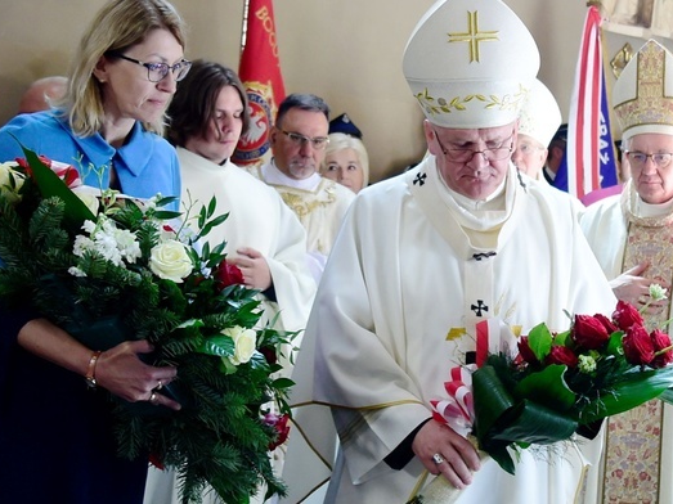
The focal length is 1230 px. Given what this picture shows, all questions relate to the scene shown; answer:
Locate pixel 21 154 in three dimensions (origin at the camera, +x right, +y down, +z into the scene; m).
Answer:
(-0.79, -0.24, 3.10)

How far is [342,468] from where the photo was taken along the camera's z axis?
11.1 ft

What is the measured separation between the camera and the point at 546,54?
9.32 m

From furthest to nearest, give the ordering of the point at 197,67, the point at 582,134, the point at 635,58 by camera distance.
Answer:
1. the point at 582,134
2. the point at 635,58
3. the point at 197,67

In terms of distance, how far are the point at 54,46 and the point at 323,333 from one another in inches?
132

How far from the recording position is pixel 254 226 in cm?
484

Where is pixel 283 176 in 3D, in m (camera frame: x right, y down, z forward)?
(-0.26, -0.37, 6.05)

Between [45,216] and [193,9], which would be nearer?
[45,216]

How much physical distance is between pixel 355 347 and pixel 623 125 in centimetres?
266

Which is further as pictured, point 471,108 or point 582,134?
point 582,134

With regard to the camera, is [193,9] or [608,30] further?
[608,30]

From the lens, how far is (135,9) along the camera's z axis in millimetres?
3319

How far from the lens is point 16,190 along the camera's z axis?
2.79 meters

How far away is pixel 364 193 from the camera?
11.7 ft

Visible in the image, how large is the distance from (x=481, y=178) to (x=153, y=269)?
1031 mm

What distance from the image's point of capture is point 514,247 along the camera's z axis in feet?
11.3

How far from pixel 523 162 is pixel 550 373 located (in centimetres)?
345

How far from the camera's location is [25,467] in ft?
9.41

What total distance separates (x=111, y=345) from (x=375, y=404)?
2.45ft

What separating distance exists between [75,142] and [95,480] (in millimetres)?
899

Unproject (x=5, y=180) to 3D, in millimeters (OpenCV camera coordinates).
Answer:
(-746, -161, 2793)

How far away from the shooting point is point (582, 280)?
349cm

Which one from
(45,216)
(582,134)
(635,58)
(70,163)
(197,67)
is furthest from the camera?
(582,134)
